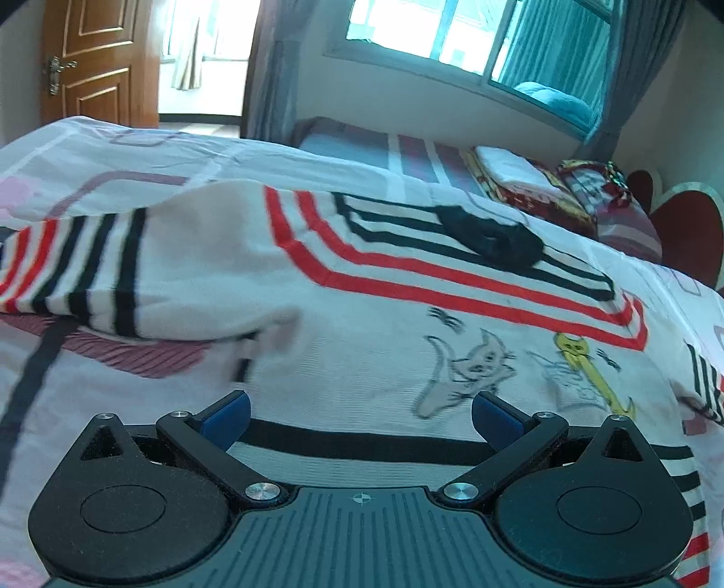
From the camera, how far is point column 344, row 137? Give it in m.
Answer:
1.423 m.
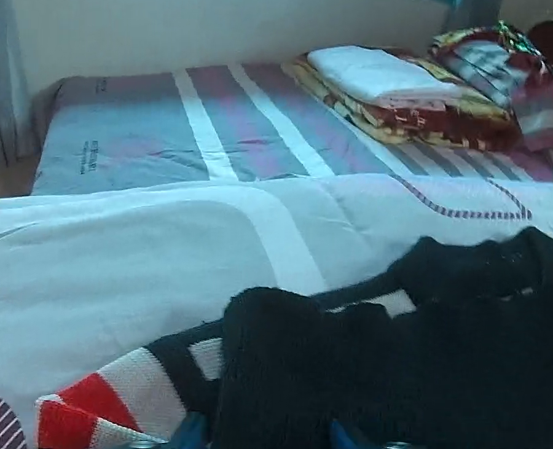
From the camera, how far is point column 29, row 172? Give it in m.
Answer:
1.382 m.
